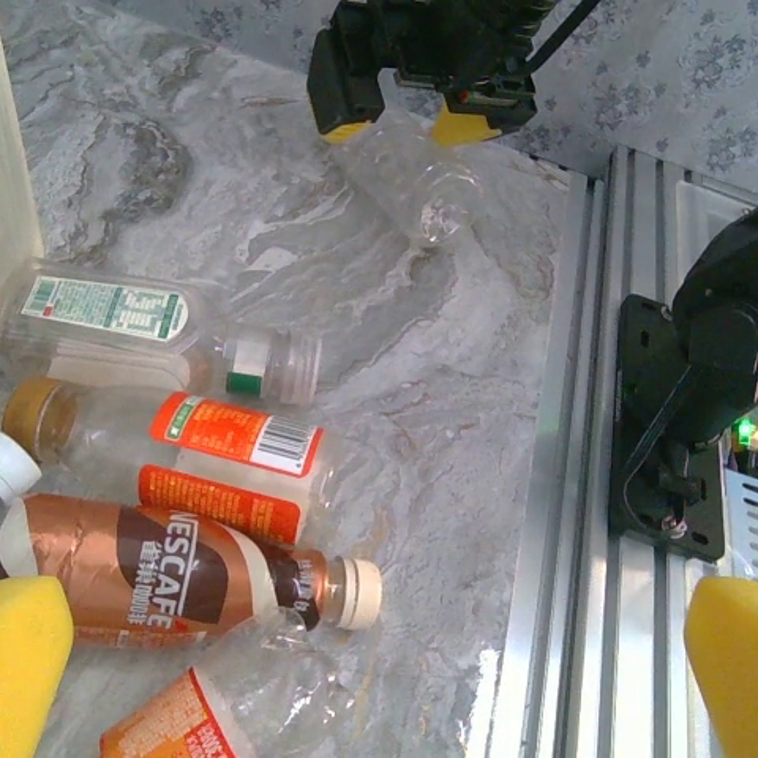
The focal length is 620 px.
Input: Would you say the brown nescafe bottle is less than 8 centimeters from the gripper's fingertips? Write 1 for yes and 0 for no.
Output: 0
